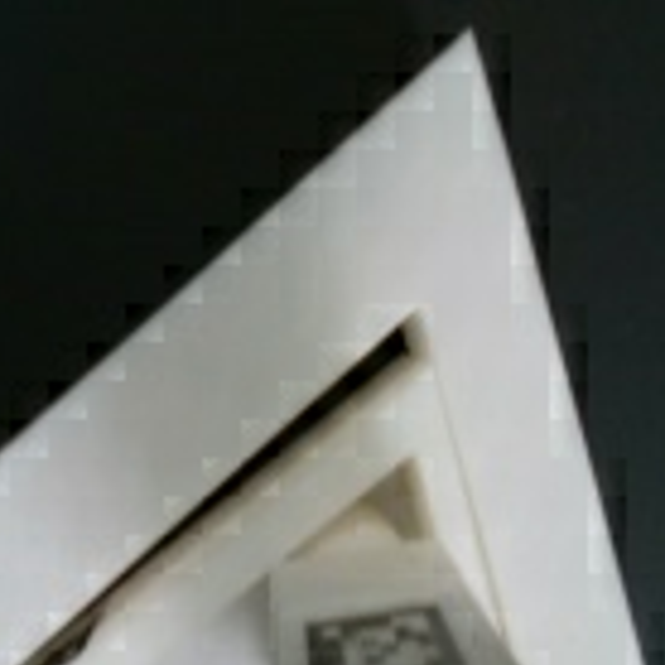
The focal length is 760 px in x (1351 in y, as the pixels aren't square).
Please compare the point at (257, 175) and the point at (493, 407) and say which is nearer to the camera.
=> point at (493, 407)
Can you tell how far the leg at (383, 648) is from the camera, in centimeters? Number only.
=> 11.1
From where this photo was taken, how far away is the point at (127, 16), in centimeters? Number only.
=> 15.7
